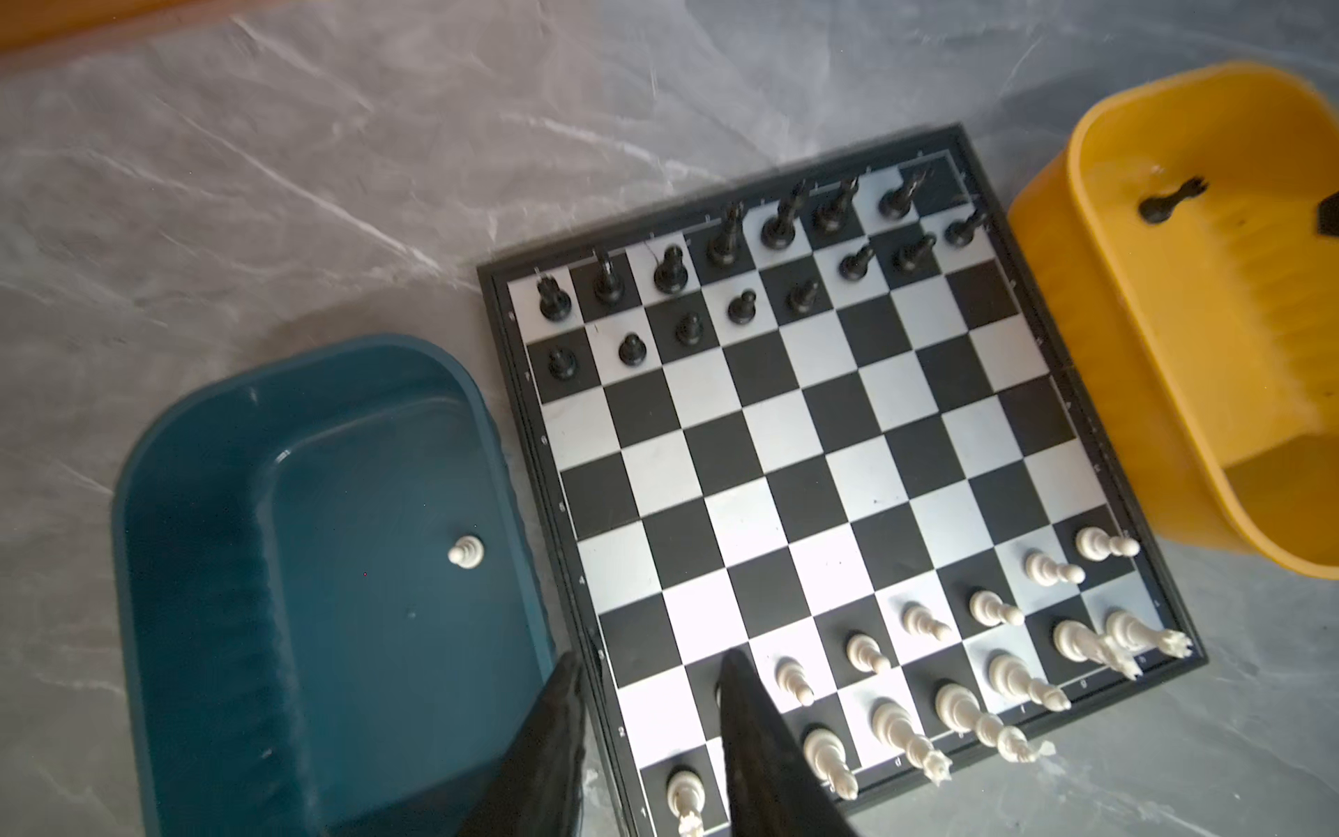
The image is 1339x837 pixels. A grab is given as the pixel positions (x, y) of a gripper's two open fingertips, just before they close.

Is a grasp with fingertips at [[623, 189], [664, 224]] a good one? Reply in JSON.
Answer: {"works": false, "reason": "misses"}

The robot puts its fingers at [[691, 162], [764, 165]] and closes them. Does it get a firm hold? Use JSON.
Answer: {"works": false, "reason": "misses"}

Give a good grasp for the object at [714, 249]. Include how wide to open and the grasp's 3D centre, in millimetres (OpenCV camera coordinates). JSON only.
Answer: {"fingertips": [[705, 232], [748, 257]], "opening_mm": 29, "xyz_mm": [42, -89, 271]}

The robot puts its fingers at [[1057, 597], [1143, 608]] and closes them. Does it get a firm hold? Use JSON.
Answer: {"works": false, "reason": "misses"}

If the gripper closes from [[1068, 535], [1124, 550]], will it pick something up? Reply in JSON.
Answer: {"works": true}

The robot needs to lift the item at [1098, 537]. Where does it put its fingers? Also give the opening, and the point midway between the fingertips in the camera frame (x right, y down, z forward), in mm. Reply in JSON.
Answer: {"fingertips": [[1095, 496], [1096, 593]], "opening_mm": 47, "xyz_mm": [236, 67, 250]}

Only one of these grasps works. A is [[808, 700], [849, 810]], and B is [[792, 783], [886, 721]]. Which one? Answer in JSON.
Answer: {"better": "A", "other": "blocked"}

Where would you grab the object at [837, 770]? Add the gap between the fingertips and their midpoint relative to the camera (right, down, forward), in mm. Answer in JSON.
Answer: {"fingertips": [[802, 778], [850, 725]], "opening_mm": 33, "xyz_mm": [84, 154, 227]}

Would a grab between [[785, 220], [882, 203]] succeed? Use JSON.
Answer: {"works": false, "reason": "blocked"}

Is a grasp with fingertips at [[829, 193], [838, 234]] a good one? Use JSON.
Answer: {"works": true}

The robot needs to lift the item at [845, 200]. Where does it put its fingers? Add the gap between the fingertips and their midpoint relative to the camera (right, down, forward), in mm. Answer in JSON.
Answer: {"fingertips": [[832, 187], [840, 242]], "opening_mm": 34, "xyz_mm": [110, -110, 281]}

